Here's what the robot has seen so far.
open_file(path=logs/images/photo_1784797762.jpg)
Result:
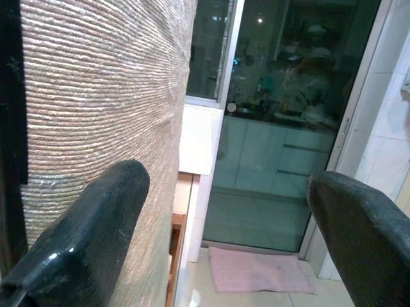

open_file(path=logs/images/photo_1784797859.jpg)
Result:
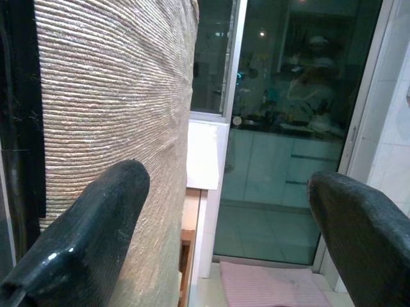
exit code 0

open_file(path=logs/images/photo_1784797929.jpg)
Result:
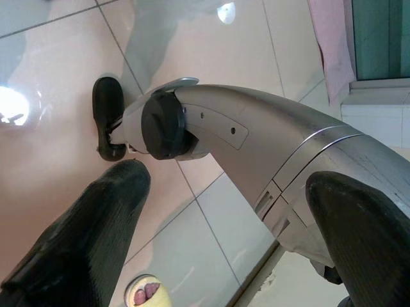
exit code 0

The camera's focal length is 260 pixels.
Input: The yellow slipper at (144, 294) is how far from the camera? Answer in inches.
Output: 28.1
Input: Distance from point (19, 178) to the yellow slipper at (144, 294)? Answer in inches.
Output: 17.3
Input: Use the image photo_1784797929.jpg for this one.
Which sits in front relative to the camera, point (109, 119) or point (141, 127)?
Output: point (141, 127)
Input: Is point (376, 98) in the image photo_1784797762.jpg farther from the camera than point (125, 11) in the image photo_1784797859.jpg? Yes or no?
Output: yes
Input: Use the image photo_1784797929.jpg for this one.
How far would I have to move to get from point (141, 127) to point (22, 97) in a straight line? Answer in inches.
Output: 12.7
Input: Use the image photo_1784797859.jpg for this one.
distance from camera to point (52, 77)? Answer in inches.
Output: 3.2
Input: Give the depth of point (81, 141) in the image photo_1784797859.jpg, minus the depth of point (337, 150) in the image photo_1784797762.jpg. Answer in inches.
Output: -41.4
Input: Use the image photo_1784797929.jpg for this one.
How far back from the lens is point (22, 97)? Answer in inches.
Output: 19.1
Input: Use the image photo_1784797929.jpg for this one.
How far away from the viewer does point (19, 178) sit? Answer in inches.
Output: 19.9
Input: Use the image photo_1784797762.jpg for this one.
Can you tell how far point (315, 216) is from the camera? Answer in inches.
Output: 3.7
